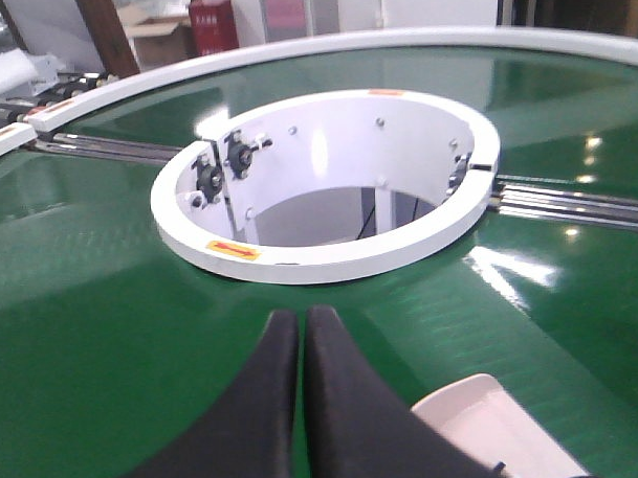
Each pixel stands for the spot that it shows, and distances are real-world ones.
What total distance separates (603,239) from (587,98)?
510 mm

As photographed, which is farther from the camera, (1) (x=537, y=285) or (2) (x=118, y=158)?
(2) (x=118, y=158)

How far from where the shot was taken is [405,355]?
561mm

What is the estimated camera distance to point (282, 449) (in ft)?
0.232

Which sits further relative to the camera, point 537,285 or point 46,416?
point 537,285

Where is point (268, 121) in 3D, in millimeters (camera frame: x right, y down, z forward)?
(-111, -258, 1121)

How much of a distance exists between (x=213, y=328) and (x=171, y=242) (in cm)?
18.6

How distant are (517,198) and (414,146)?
34.4 centimetres

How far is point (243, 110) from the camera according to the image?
1.266 m

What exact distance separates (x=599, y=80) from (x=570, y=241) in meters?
0.645

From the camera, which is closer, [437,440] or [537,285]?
[437,440]

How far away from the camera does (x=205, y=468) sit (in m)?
0.061

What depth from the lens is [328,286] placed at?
0.663 meters

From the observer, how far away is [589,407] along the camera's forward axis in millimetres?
490

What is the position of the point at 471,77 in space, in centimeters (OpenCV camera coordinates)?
(37.1, -39.4, 126.2)

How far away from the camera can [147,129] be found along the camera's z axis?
1226 millimetres

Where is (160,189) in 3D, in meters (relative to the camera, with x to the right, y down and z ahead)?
(-0.265, -0.082, 0.852)

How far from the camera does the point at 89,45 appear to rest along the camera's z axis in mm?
1795

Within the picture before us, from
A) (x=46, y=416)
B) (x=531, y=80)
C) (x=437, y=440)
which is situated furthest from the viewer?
(x=531, y=80)

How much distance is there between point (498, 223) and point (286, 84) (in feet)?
2.745

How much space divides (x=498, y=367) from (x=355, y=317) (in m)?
0.162

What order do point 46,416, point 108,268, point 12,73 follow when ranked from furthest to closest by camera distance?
point 12,73 > point 108,268 > point 46,416

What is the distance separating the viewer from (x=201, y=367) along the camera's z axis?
576 millimetres
